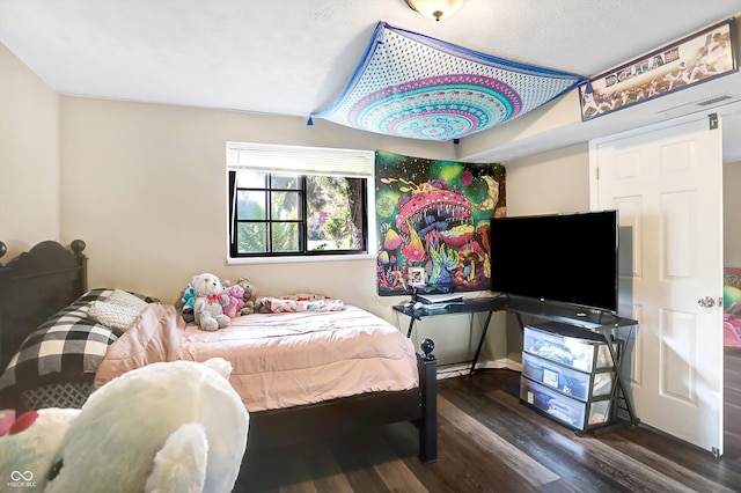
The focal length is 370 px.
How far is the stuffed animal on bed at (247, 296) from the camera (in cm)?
278.1
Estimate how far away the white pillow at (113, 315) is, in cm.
187.6
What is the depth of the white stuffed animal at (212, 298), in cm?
247.1
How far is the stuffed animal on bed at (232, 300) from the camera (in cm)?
264.5
